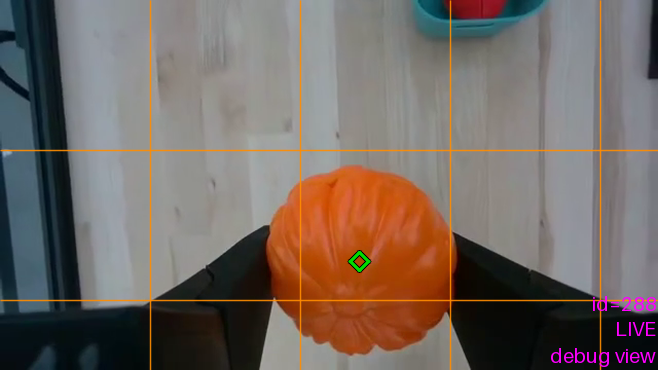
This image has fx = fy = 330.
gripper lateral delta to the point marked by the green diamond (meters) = left by 0.004
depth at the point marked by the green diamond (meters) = 0.072
